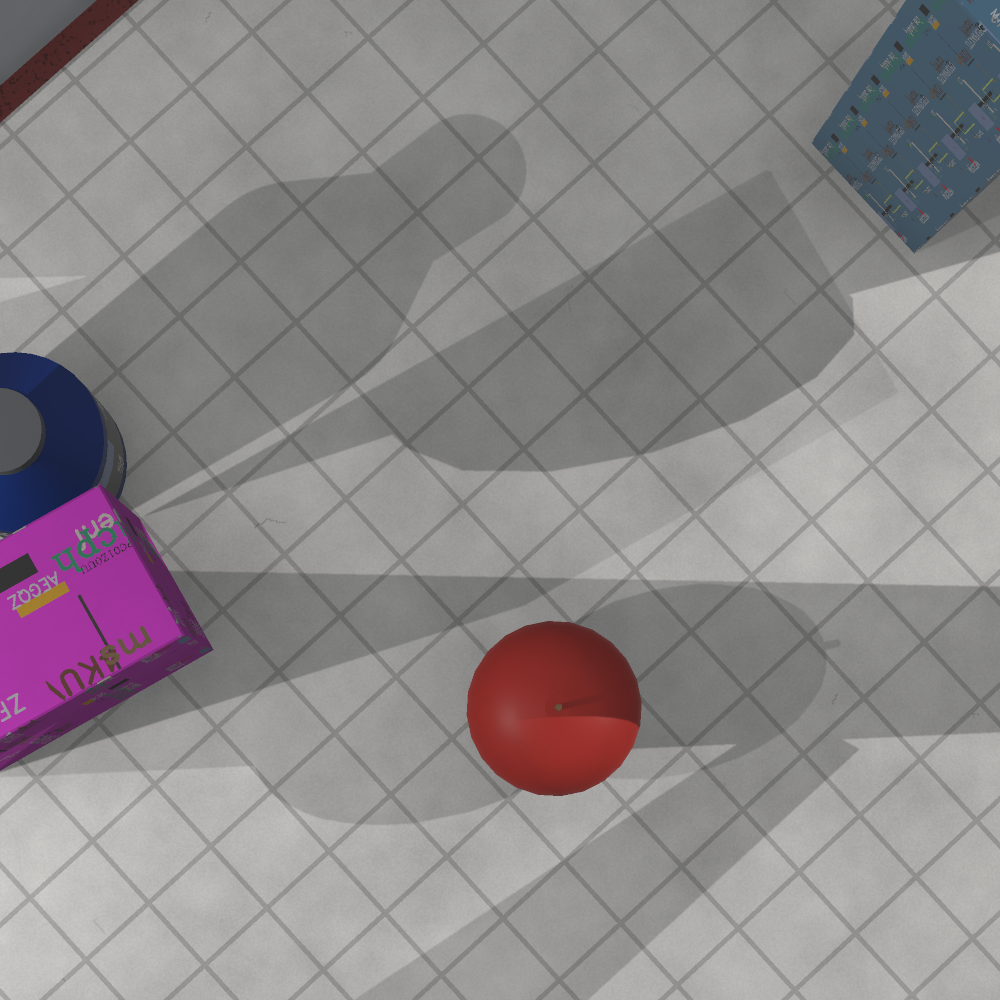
i need the depth for pixel (41, 514)
A: 1.2 m B: 0.3 m C: 0.6 m D: 2.3 m
A: 1.2 m
what is distance of pixel (547, 273) to the camera
A: 2.0 m B: 1.3 m
B: 1.3 m
How far apart, point to point, are pixel (319, 766) and pixel (57, 732)? Roughly is fine.
0.1 m
What's the z-distance of pixel (554, 602) from the camera?
A: 0.8 m B: 1.3 m
B: 1.3 m
